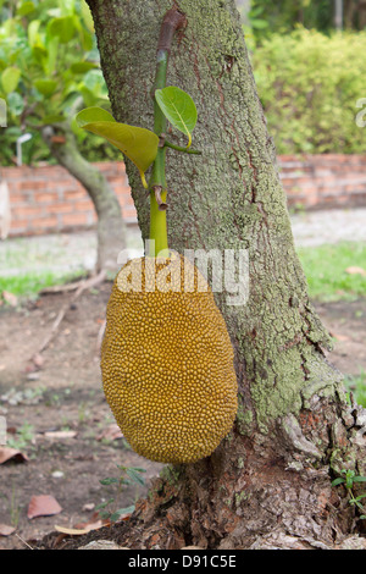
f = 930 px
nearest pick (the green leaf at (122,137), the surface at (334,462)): The green leaf at (122,137)
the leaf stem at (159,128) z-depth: 1.60 meters
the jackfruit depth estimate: 1.54 meters
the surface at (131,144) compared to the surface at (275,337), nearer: The surface at (131,144)
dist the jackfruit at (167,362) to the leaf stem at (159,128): 0.40 meters
